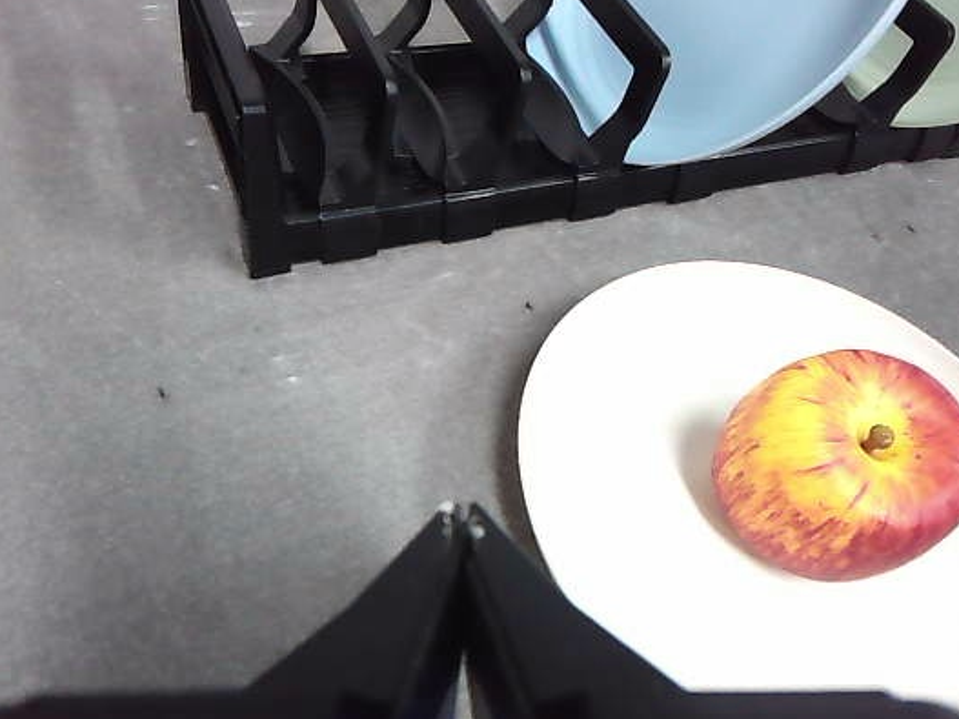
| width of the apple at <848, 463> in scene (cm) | 7.7 |
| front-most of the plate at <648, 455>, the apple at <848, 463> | apple |
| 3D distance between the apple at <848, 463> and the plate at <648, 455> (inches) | 3.0 |
